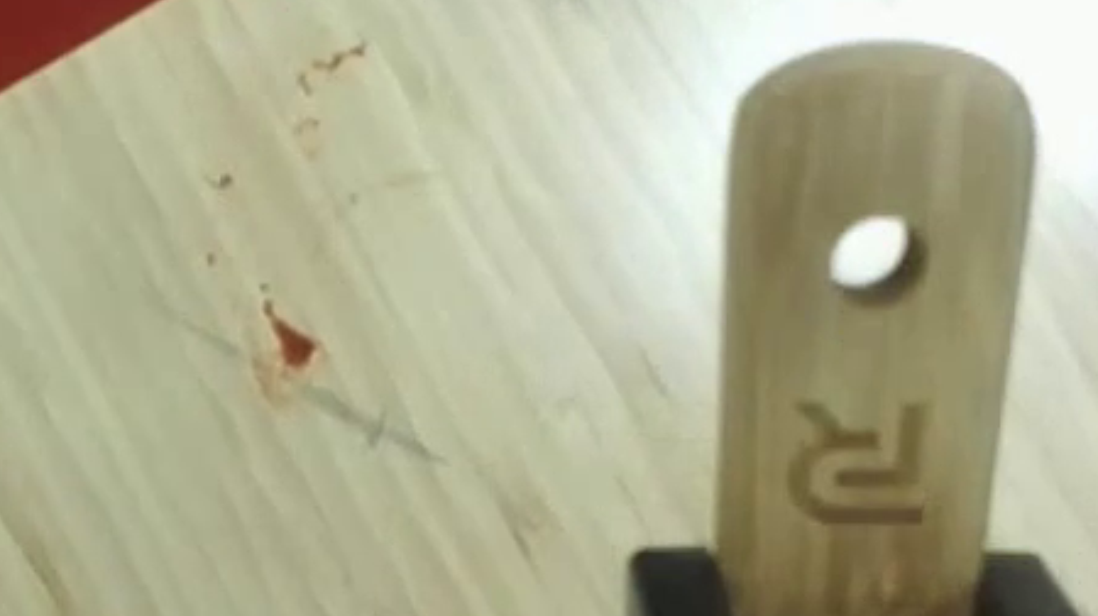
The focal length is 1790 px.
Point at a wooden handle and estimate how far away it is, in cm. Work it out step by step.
Location: (884, 133)
Edge pixels: (719, 488), (987, 509)
Size in pixels = sqrt((987 - 719)**2 + (509 - 488)**2) = 269 px
Real size ~ 2.4 cm
Distance from the camera = focal length * real size / size in pixels = 1790 * 2.4 / 269 = 16.0 cm
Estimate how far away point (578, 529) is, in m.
0.345
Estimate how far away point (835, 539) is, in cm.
15.9
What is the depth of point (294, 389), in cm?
35.5
